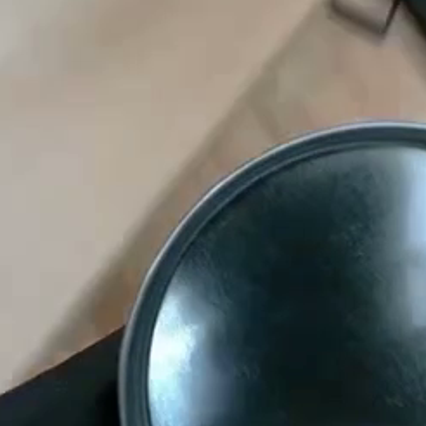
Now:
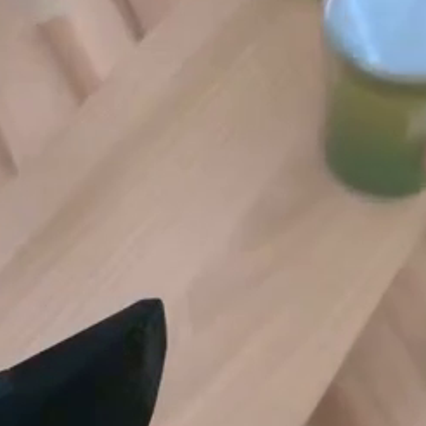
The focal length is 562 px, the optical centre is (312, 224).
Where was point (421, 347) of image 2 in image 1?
hidden
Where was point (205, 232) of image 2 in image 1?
out of view
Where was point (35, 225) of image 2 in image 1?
out of view
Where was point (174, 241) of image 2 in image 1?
out of view
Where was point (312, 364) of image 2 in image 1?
[25, 308]
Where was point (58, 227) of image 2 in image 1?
out of view
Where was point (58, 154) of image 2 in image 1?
out of view
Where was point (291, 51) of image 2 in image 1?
out of view
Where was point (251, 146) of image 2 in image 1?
out of view
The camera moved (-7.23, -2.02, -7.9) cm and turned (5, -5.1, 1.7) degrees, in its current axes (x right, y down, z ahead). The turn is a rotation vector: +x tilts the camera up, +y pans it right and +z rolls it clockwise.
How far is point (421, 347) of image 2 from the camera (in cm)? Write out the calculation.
Same point in image 1: hidden, so can't triangulate
Depth ≈ 40.4 cm
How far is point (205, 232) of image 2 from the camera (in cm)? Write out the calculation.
Same point in image 1: out of view, so can't triangulate
Depth ≈ 28.0 cm
